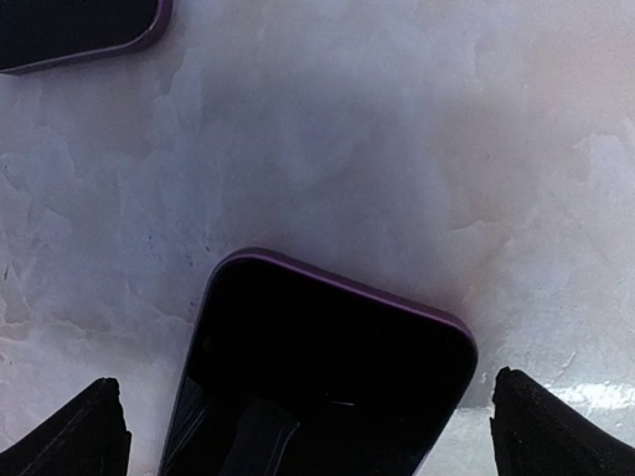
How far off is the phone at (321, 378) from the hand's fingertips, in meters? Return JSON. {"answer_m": 0.010}
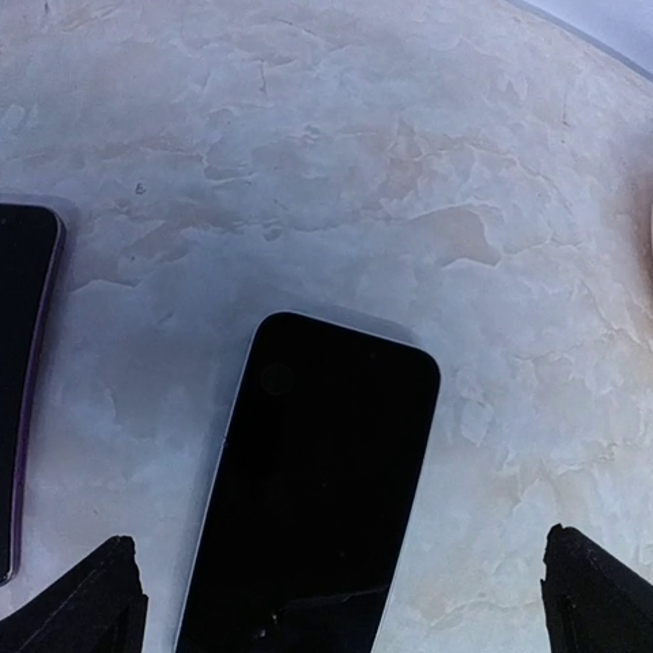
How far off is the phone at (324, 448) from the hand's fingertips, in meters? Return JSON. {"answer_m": 0.068}
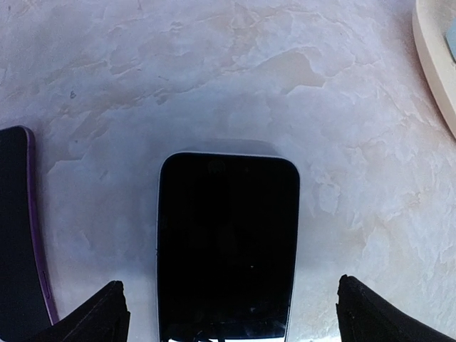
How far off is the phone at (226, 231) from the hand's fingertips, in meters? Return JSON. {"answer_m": 0.033}
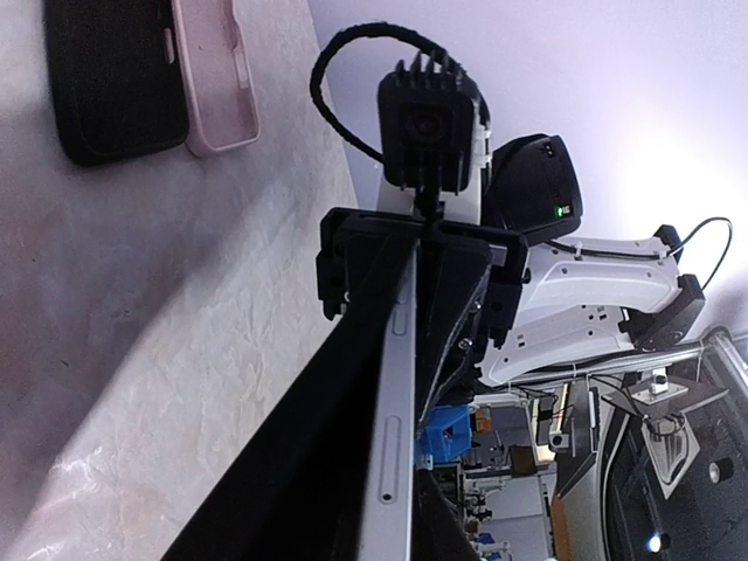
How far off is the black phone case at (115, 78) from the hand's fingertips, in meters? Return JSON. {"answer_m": 0.176}
